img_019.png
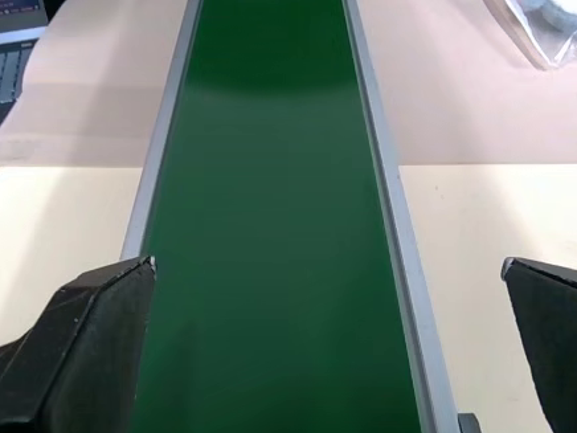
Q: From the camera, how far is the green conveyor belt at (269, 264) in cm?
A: 14.9 cm
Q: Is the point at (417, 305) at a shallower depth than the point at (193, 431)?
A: no
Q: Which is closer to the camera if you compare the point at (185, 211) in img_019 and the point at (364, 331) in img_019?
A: the point at (364, 331) in img_019
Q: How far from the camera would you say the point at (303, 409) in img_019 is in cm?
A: 11.6 cm
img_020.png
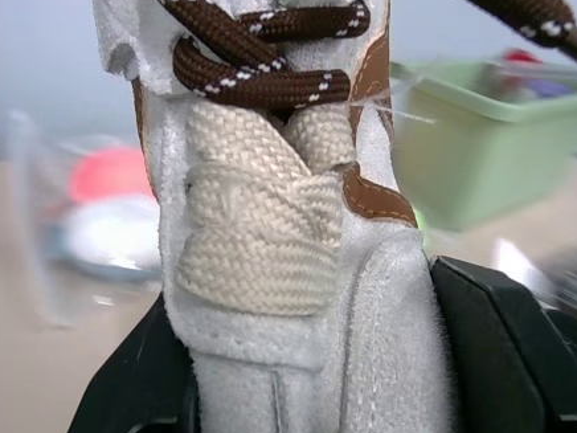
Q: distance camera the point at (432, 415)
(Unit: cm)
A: 7.2 cm
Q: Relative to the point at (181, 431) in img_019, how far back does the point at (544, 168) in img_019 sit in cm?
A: 18.7 cm
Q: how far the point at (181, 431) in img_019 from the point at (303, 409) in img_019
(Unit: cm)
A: 2.7 cm
